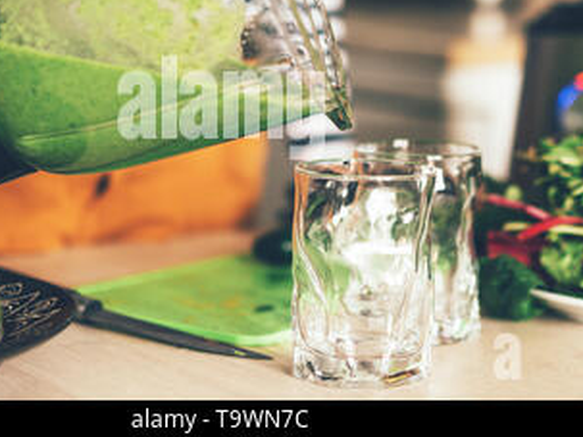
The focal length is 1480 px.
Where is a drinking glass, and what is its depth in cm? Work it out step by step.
Location: (362, 272)
Edge pixels: (360, 384), (364, 158)
Size in the image = sqrt((364 - 360)^2 + (384 - 158)^2) = 226 px
Real size: about 11.8 cm
Distance from the camera = focal length * real size / size in the image = 1480 * 11.8 / 226 = 77.3 cm
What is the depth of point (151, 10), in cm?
72.9
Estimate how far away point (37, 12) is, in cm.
74.8
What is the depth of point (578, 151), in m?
0.94
